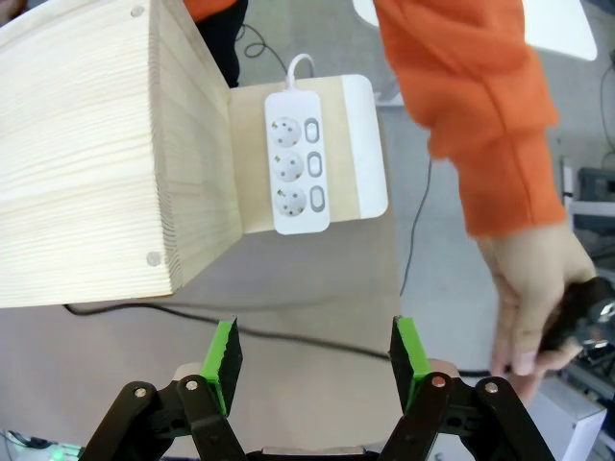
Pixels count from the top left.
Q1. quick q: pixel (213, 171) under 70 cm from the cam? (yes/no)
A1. Yes

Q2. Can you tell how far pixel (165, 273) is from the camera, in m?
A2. The depth is 0.167 m.

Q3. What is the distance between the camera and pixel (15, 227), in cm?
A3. Roughly 15.7 cm from the viewpoint.

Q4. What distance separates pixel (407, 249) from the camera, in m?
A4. It's about 1.471 m away.

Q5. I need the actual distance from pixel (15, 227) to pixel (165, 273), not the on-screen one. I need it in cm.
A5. I get 10.8 cm.

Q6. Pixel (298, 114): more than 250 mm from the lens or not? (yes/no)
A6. Yes

